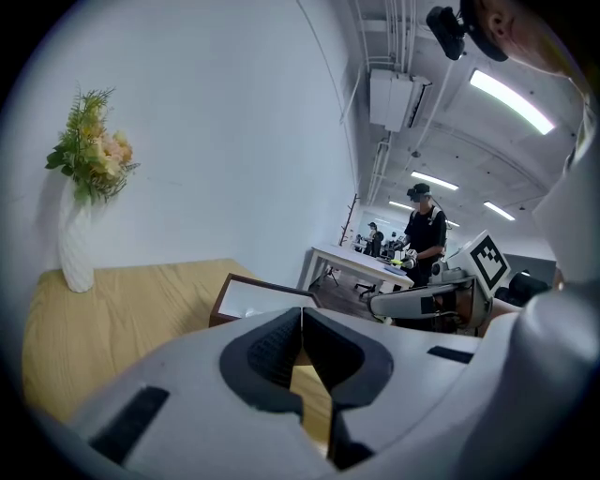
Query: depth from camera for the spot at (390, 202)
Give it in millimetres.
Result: 3748 millimeters.
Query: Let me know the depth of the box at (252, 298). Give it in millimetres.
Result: 280 millimeters.
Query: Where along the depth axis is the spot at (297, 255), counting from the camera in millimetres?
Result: 1174 millimeters.
